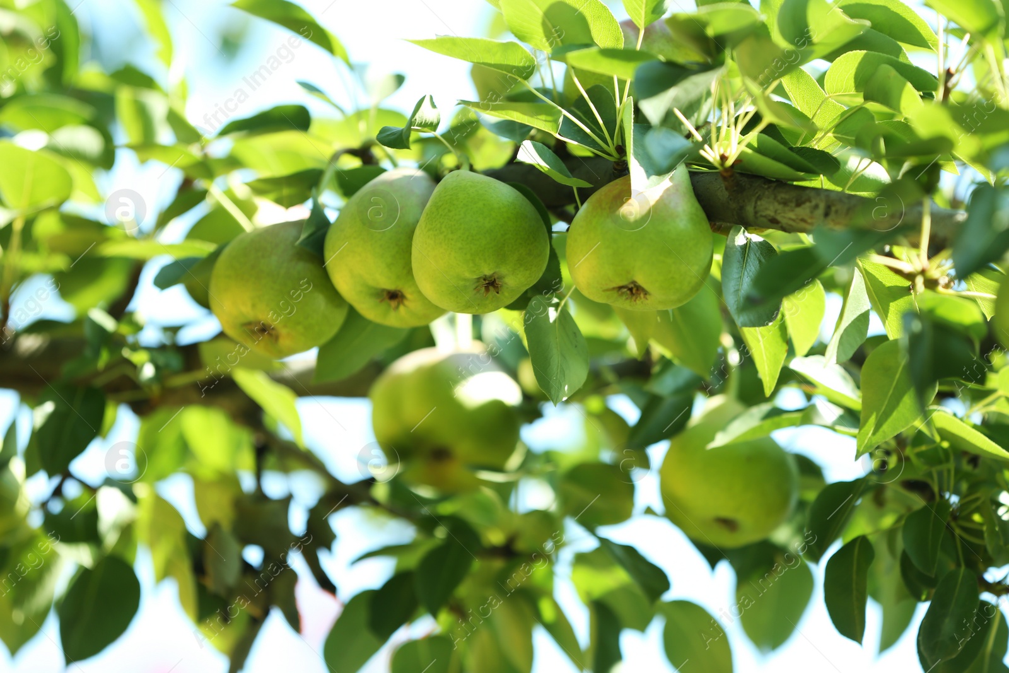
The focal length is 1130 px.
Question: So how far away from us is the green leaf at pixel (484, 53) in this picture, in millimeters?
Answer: 487 millimetres

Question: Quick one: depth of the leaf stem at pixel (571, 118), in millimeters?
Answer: 476 millimetres

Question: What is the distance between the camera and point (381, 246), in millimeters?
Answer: 529 millimetres

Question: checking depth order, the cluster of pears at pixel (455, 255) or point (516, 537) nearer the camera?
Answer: the cluster of pears at pixel (455, 255)

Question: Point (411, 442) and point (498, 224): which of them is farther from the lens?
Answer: point (411, 442)

